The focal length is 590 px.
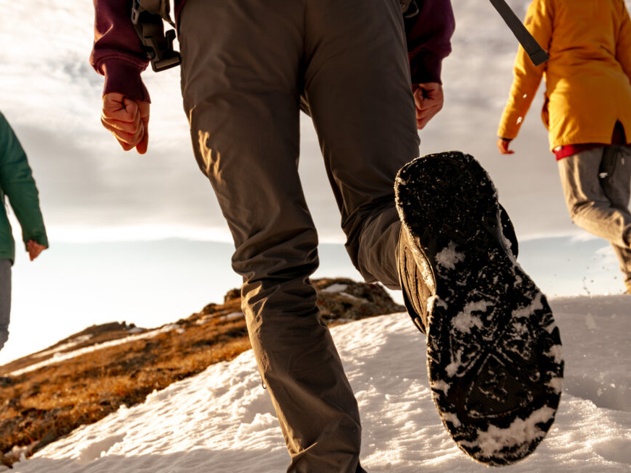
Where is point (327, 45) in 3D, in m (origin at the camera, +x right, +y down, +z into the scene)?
(0.03, -0.52, 1.67)

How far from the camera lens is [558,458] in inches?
66.1

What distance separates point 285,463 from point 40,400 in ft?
15.0

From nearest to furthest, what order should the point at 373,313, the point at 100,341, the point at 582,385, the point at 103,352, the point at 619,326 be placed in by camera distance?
the point at 582,385 < the point at 619,326 < the point at 373,313 < the point at 103,352 < the point at 100,341

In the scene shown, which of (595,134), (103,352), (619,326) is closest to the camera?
(619,326)

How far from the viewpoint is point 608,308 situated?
12.4 feet

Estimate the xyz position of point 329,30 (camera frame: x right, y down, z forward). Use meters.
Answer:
(0.04, -0.56, 1.66)

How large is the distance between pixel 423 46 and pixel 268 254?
3.76 ft

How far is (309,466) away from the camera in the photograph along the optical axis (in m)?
1.56

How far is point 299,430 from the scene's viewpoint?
1571mm

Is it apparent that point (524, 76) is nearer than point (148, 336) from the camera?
Yes

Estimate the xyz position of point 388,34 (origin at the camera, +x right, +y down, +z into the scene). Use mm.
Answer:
(204, -562, 1702)

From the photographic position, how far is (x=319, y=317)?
1663 mm

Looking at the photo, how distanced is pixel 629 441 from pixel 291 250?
1.16 metres

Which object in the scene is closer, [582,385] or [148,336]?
[582,385]

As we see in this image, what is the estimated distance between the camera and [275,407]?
5.10 ft

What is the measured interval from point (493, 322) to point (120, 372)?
22.4 ft

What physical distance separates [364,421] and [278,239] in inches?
47.0

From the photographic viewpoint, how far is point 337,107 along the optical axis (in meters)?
1.66

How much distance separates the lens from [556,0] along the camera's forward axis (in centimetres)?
513

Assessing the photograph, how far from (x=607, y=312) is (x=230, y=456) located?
2545mm

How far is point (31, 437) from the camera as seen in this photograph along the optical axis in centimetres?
388

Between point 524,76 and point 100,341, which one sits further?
point 100,341
